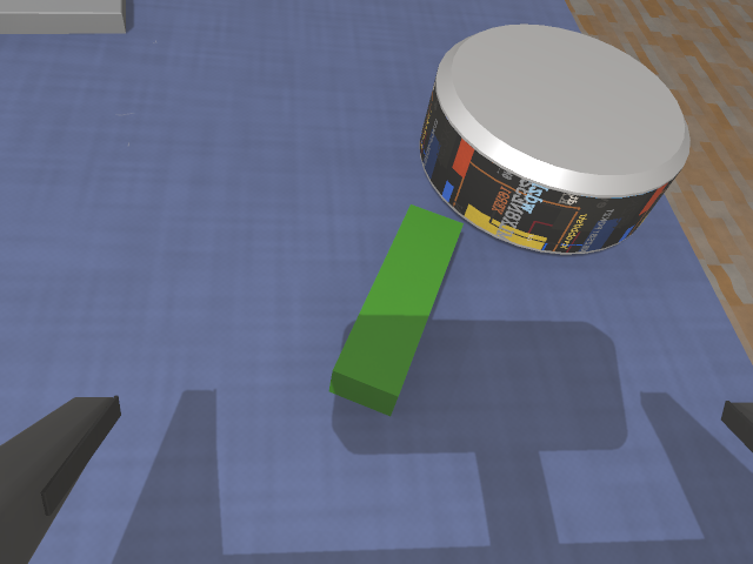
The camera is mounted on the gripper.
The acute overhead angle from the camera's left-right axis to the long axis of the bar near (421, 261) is 70 deg.
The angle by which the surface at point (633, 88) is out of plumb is 90 deg.
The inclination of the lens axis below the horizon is 53 deg.
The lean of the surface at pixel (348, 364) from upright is 90 deg.
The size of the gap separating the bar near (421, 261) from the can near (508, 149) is 0.9cm.
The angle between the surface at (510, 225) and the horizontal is 90 deg.
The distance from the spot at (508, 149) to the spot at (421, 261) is 4.1cm.
